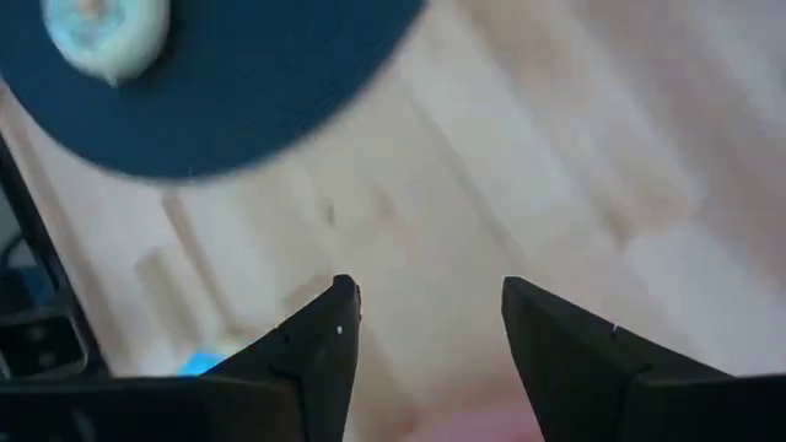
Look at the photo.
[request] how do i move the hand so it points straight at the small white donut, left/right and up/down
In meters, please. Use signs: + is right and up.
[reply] (-0.19, 0.08)
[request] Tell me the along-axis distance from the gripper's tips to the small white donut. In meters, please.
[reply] 0.18
